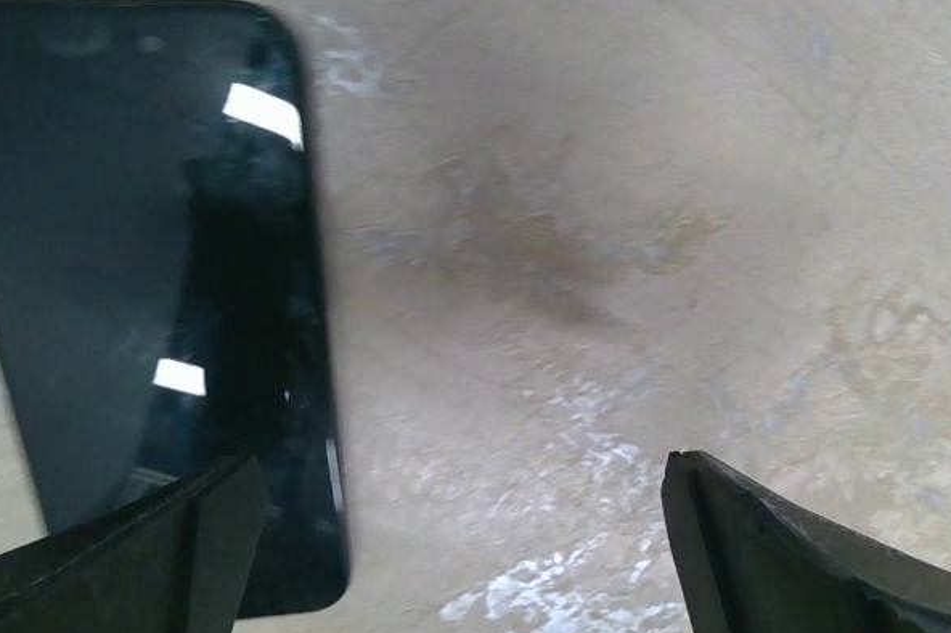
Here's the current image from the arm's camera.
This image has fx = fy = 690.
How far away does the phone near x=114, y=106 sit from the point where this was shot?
about 13.9 cm
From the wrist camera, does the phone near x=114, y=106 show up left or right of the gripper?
left
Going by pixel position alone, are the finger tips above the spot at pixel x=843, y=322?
no
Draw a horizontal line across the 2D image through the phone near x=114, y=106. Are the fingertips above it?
no
